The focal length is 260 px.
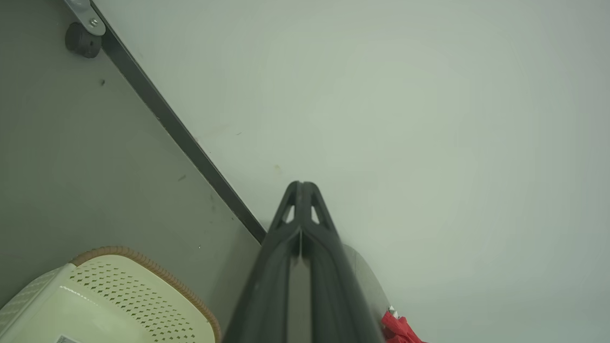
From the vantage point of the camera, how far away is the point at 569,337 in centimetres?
94.2

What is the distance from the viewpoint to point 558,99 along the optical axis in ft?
1.649

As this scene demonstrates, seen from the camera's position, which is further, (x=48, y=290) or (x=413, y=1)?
(x=413, y=1)

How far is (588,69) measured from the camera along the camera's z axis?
46.3cm

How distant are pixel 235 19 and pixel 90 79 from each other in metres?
0.338

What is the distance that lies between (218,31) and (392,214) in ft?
2.049

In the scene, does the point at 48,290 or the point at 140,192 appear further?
the point at 140,192

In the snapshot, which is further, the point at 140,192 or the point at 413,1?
the point at 140,192

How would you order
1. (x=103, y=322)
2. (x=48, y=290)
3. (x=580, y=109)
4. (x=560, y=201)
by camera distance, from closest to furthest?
(x=48, y=290) → (x=103, y=322) → (x=580, y=109) → (x=560, y=201)

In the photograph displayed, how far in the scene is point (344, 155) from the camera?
659 mm

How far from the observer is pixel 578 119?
514 mm

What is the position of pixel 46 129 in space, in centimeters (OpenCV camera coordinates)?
(-46.0, -7.6, 44.0)

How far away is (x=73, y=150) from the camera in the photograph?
1.548 feet

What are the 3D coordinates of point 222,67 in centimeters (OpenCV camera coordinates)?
(-18.0, -22.8, 57.7)

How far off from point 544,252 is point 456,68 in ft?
2.045

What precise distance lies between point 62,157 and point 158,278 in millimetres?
290

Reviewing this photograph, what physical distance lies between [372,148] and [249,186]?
365mm

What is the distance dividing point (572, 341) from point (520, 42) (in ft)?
4.048

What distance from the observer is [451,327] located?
3.385ft

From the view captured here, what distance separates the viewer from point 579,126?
0.521 meters

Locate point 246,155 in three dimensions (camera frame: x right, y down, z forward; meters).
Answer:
(-0.155, -0.041, 0.707)

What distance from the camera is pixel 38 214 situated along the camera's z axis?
39.4 cm

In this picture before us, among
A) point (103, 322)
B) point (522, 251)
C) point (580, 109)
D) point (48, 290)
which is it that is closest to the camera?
point (48, 290)
